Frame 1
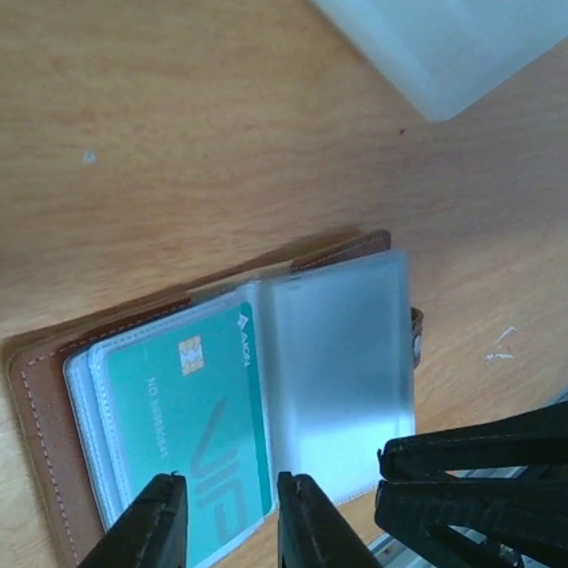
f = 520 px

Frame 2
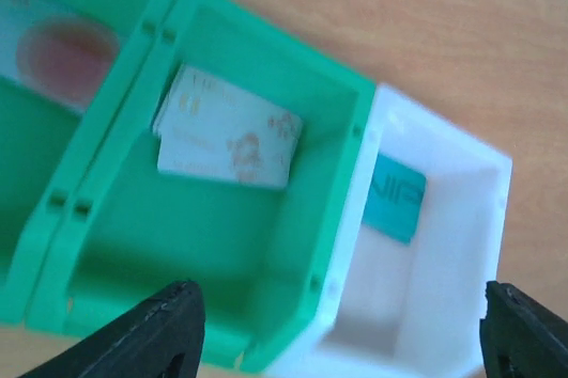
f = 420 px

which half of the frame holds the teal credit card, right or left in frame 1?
left
